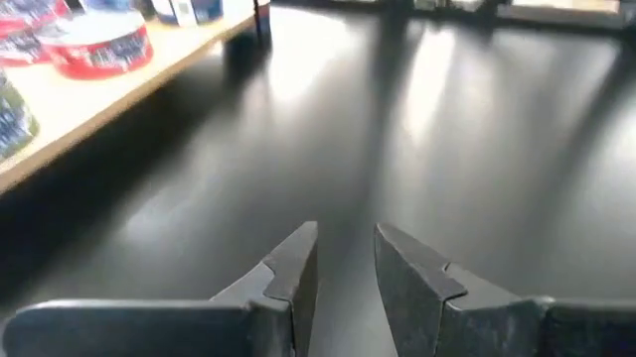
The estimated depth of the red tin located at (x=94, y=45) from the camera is 26.7 cm.
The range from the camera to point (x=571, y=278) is 19.0 cm.
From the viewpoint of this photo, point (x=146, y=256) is 20.4 cm away.
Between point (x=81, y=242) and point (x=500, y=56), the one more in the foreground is point (x=81, y=242).
